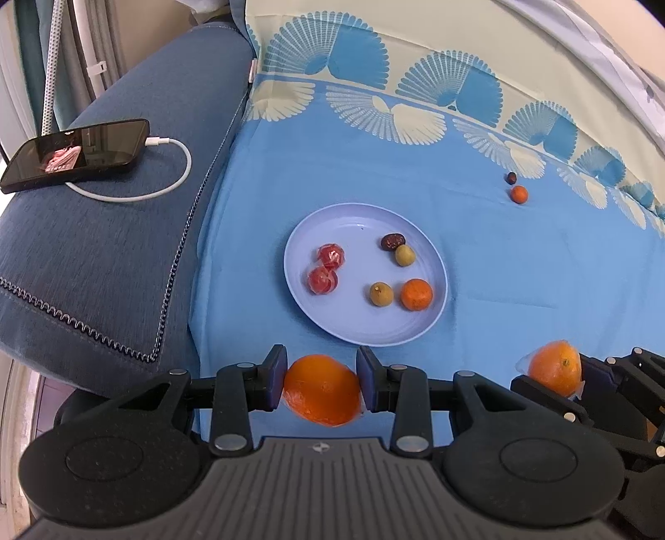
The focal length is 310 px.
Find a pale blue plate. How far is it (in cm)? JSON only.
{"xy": [353, 220], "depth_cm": 40.1}
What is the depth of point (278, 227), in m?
0.389
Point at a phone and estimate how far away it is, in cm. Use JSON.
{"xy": [76, 154], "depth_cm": 19.3}
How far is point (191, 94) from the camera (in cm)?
32.2
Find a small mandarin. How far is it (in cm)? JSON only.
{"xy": [416, 294], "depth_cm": 33.5}
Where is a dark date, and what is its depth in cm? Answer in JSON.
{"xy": [392, 241], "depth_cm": 38.3}
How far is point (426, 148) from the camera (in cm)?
54.1
